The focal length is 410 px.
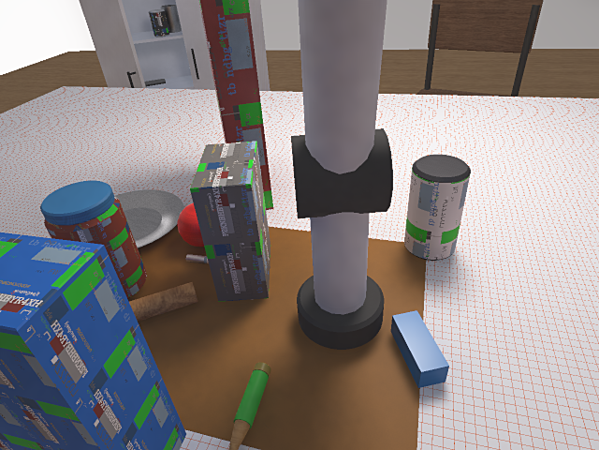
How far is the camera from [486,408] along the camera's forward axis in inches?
14.33

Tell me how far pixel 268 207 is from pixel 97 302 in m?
0.42

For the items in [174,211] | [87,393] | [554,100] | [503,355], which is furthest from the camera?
[554,100]

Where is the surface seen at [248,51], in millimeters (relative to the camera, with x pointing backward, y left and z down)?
(-511, 64, -217)

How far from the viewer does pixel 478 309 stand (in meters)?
0.46

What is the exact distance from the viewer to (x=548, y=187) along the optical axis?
2.136 ft

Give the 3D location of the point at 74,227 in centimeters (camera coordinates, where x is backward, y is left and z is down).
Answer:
(-42.8, 23.6, 0.2)

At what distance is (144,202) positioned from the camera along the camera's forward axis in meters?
0.68

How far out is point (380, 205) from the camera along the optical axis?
1.103 ft

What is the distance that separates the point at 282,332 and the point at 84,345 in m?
0.25

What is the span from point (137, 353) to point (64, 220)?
21.6 cm

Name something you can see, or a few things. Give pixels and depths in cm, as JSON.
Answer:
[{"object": "box", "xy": [233, 219], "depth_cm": 42.3}, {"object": "marker", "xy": [249, 404], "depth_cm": 36.4}, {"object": "block", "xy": [419, 349], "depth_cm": 38.9}, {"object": "jar", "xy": [95, 224], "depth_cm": 43.4}]

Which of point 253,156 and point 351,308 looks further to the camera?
point 253,156

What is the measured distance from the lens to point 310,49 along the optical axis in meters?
0.26

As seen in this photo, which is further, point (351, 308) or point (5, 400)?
point (351, 308)

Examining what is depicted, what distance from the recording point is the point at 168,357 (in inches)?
16.94

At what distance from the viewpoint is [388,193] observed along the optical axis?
0.33 meters

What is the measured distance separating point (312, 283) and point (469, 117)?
2.118 feet
